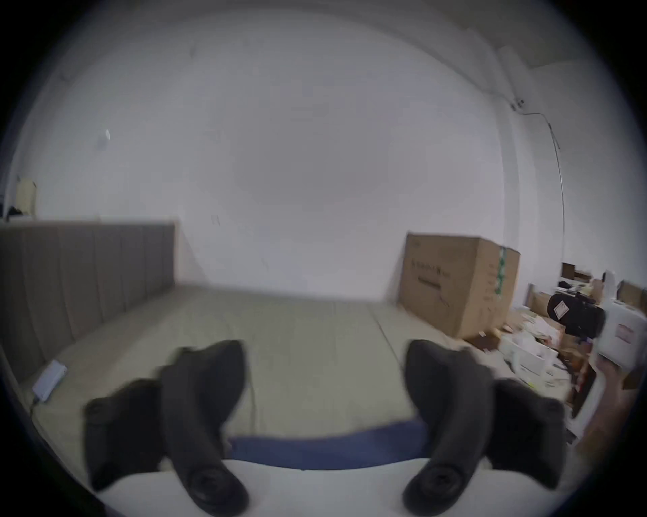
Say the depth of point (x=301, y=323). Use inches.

34.2 inches

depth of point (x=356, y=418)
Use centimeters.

33.7 centimeters

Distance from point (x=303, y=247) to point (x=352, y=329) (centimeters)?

55.0 centimeters

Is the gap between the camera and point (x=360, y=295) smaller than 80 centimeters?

No

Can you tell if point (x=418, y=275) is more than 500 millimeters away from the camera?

Yes

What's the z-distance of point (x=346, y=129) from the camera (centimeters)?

109.9 centimeters

